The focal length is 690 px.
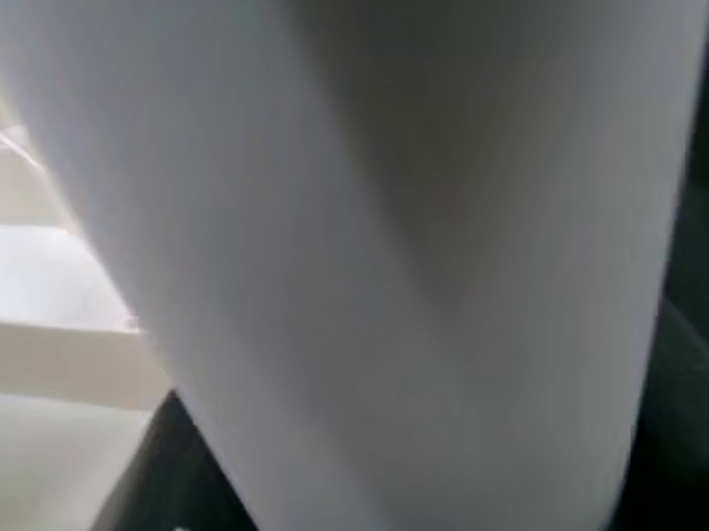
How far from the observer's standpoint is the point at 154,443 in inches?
2.54

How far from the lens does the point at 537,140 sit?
0.050m

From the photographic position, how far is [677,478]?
0.056 m

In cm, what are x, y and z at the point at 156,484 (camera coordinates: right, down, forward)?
(-1.7, 1.9, 6.0)

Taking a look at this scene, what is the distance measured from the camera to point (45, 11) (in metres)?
0.047

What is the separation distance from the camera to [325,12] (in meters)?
0.044

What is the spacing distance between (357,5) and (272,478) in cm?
3.9

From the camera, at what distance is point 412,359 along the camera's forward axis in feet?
0.191

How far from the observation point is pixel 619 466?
0.060 metres

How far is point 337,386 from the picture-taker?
6.0 cm

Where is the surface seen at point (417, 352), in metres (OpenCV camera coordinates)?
(0.005, 0.007, 0.058)

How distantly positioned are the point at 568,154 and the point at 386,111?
14 millimetres

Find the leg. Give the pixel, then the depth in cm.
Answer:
(375,222), 5.2 cm

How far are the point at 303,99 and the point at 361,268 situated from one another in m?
0.014

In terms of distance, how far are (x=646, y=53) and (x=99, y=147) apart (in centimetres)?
4.1
